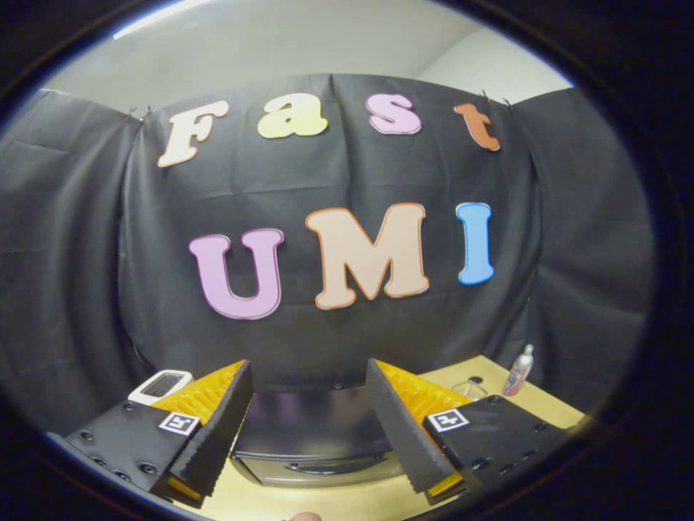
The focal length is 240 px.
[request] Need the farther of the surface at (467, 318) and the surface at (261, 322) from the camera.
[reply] The surface at (467, 318) is further away.
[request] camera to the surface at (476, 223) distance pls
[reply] Maybe 71.1 cm.
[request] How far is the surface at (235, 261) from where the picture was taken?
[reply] I'd estimate 60.5 cm.
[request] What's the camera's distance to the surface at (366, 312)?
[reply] About 67.1 cm.
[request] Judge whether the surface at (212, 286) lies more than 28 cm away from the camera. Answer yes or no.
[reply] yes
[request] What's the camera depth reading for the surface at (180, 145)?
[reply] The surface at (180, 145) sits about 54.6 cm away.
